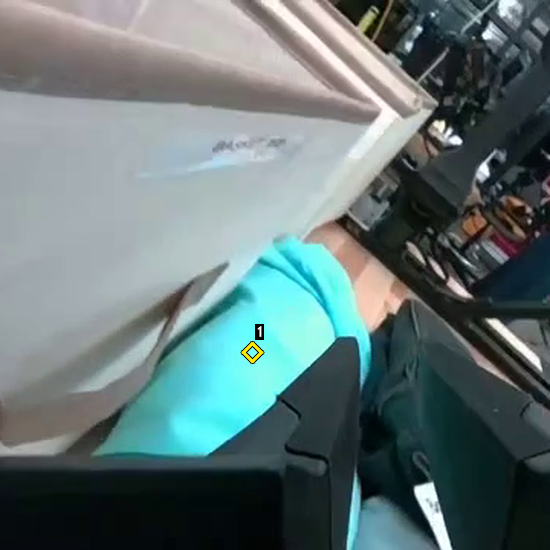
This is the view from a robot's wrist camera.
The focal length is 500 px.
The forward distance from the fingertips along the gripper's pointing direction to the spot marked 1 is 6in.
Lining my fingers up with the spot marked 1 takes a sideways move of 2in to the left.
